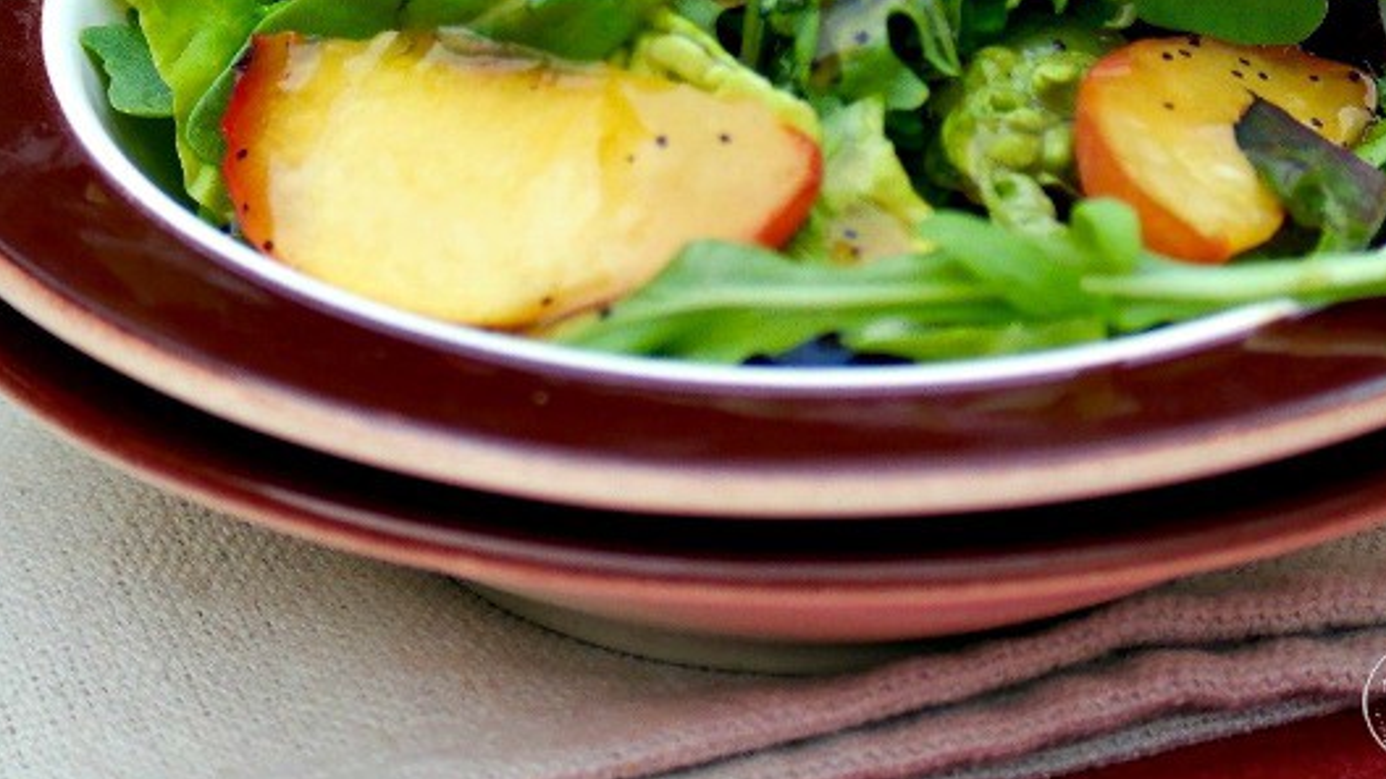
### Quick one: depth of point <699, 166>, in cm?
39.1 cm.

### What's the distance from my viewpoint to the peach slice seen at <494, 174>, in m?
0.394 m.

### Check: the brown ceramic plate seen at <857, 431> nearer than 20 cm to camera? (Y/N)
N.

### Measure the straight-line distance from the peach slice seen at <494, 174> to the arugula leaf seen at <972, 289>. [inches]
2.1 in.

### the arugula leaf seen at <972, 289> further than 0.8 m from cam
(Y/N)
N.

